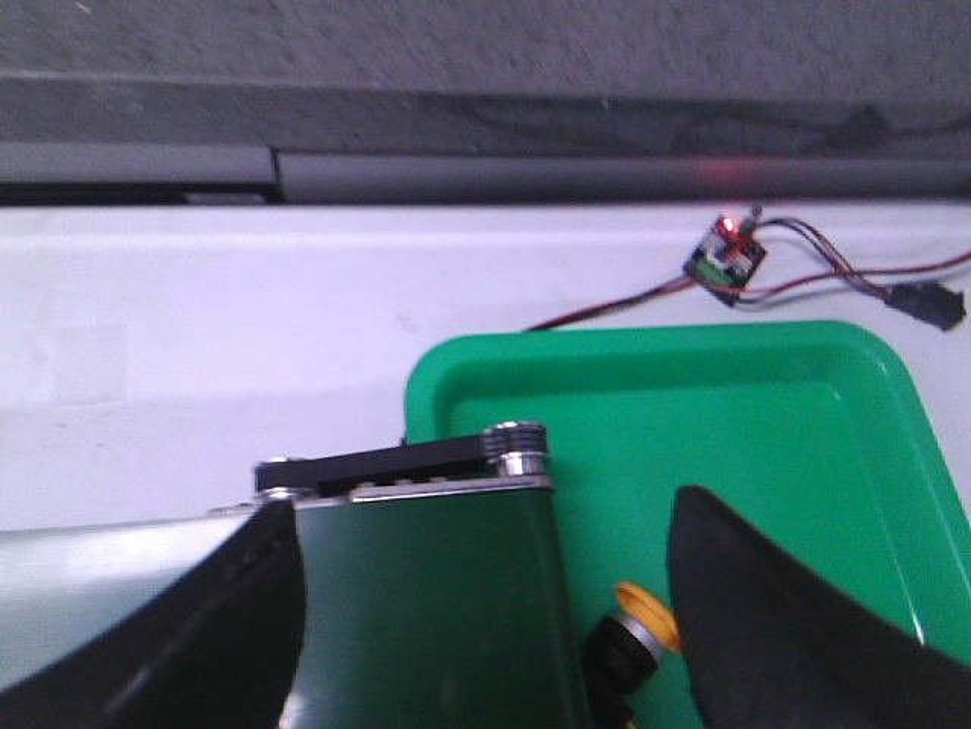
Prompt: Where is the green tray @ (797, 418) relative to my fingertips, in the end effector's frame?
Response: 0.161m to the right, then 0.102m down, then 0.259m forward.

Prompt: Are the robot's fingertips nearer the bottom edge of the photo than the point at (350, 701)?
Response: No.

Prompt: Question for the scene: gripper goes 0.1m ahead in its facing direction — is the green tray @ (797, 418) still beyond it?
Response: Yes.

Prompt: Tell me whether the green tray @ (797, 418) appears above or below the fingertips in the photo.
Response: Above.

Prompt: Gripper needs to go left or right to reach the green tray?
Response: right

